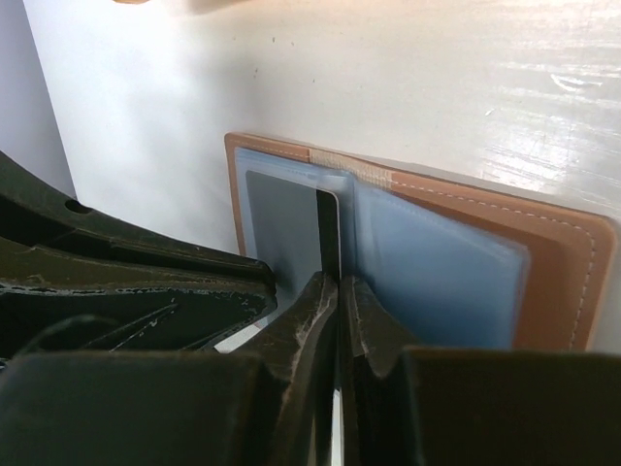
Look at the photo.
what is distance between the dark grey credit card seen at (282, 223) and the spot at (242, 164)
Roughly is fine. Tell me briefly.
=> Somewhere around 36 millimetres.
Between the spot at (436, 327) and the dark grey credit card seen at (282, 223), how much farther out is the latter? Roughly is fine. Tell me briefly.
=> Around 48 millimetres, I think.
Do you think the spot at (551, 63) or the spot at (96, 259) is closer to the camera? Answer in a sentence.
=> The nearer one is the spot at (551, 63).
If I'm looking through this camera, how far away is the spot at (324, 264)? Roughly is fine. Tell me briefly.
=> Roughly 154 millimetres from the viewpoint.
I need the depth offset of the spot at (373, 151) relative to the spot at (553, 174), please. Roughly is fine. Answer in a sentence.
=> The spot at (373, 151) sits 42 millimetres further back.
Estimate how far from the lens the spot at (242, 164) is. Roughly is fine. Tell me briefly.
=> Looks like 188 millimetres.
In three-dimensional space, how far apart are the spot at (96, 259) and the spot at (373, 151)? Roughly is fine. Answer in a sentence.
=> They're about 103 millimetres apart.
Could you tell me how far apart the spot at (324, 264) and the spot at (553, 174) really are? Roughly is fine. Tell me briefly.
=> Best guess: 85 millimetres.
